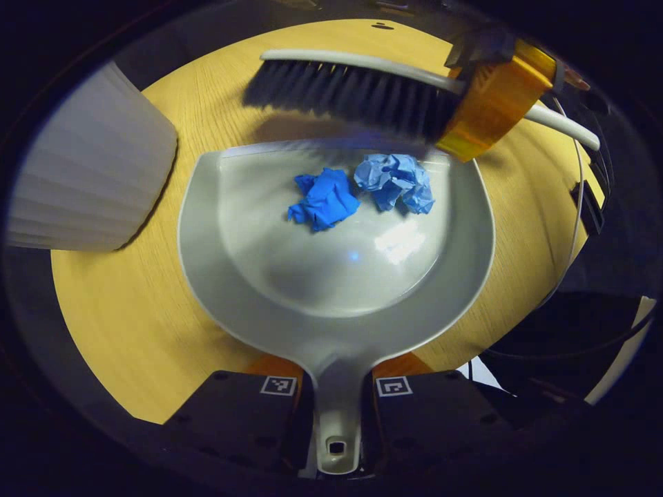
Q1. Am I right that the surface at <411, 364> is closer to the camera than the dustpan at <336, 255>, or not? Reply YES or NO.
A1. YES

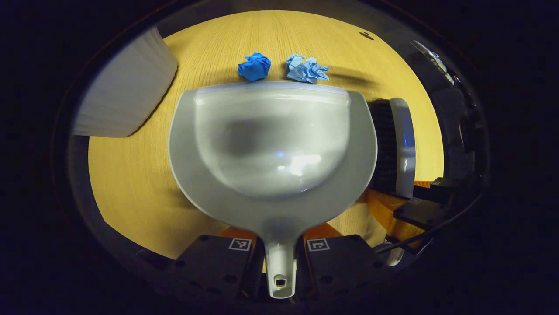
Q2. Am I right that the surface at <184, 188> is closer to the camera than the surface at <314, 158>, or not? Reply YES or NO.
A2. YES

